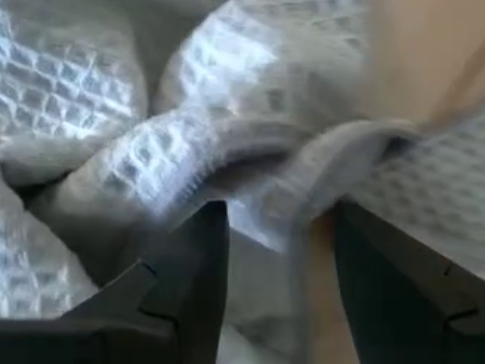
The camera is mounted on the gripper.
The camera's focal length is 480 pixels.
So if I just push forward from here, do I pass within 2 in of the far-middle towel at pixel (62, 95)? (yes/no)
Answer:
No.
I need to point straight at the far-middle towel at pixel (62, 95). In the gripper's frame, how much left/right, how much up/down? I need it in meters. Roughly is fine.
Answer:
Left: 0.06 m and up: 0.02 m.
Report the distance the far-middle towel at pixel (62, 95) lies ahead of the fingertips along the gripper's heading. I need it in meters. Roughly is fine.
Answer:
0.04 m.
